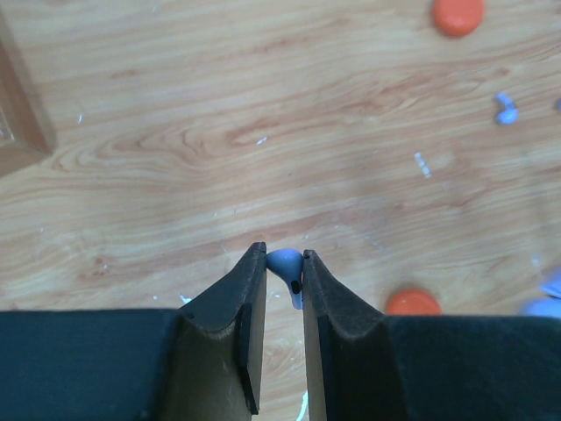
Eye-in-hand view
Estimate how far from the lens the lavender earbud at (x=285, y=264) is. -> 13.7 centimetres
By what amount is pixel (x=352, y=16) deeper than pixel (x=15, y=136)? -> 8.0 centimetres
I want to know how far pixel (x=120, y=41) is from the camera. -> 31.7 centimetres
